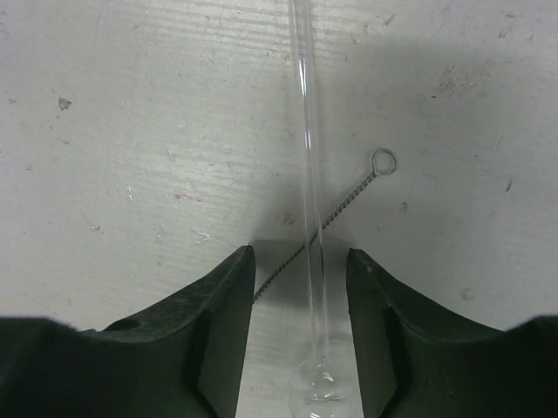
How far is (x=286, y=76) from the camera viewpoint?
13.0cm

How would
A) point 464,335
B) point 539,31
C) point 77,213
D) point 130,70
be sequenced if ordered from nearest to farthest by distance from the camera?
1. point 464,335
2. point 539,31
3. point 130,70
4. point 77,213

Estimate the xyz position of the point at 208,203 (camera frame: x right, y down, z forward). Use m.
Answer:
(-0.027, -0.002, 0.151)

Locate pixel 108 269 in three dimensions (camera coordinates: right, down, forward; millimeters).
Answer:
(-73, 26, 168)

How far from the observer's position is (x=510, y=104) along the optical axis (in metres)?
0.122

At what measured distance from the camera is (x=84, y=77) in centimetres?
14.1

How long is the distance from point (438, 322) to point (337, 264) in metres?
0.079

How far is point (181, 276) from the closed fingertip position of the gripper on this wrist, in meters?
0.052

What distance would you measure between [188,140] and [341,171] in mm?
58

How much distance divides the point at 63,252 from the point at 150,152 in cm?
6.3

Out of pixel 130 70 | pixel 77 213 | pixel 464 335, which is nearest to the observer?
pixel 464 335

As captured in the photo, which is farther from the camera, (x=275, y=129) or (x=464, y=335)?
(x=275, y=129)

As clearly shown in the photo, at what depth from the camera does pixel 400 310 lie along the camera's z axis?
0.082 metres

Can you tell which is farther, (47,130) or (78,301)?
(78,301)

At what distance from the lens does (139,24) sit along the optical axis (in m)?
0.132

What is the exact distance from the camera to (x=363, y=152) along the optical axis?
0.442ft

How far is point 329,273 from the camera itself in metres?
0.153

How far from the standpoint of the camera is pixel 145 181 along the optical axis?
151 millimetres

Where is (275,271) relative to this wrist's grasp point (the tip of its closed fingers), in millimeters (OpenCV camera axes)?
(-10, 8, 7)

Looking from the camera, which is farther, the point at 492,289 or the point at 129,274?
the point at 129,274

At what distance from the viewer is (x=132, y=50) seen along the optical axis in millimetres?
135

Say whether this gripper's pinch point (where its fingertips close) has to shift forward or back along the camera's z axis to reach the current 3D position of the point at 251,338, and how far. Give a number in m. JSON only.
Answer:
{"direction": "forward", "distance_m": 0.020}

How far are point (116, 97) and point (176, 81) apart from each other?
2.4cm

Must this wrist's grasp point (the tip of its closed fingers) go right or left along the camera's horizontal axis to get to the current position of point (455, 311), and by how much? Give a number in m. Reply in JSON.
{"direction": "right", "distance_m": 0.064}

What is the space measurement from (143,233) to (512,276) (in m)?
0.149

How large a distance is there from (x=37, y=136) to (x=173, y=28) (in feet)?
0.229

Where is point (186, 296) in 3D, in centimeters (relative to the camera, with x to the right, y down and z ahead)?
(-2.3, 2.2, 9.5)
